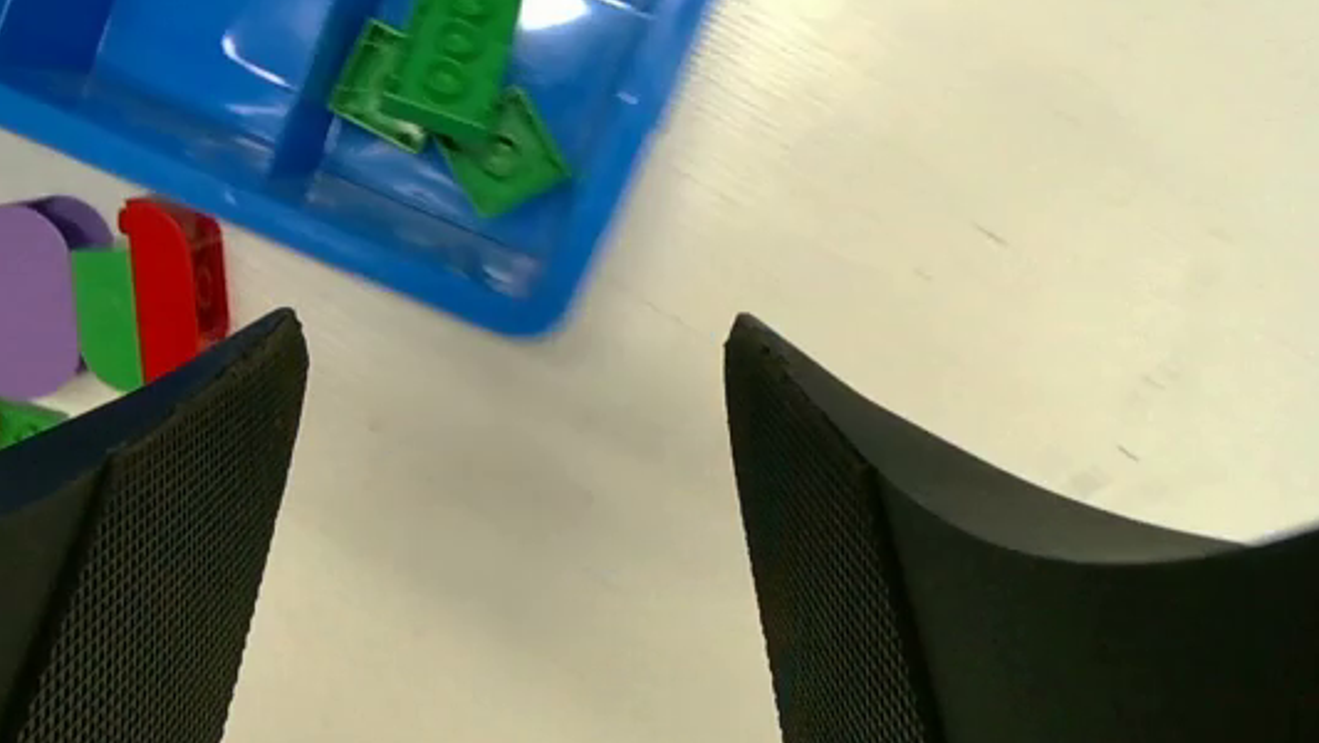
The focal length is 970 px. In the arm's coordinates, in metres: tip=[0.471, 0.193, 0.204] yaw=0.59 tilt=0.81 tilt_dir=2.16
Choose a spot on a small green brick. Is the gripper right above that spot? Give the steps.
Small green brick: pixel (515, 164)
Where the gripper would land: (535, 240)
Gap right in the picture ≈ -0.005 m
Gap up in the picture ≈ 0.024 m
Picture right, in the arm's axes = (cos(yaw), sin(yaw)) = (cos(0.59), sin(0.59)) = (0.831, 0.556)
Picture up, in the arm's axes = (-sin(yaw), cos(yaw)) = (-0.556, 0.831)
Move = gap right * picture right + gap up * picture up = -0.005 * (0.831, 0.556) + 0.024 * (-0.556, 0.831) = (-0.017, 0.017) m
Goal = tip + move = (0.471, 0.193) + (-0.017, 0.017) = (0.454, 0.210) m
Distance to move = sqrt((-0.017)^2 + 0.017^2) = 0.024 m
Lined up (within 0.02 m)? 0.024 >= 0.02, so no
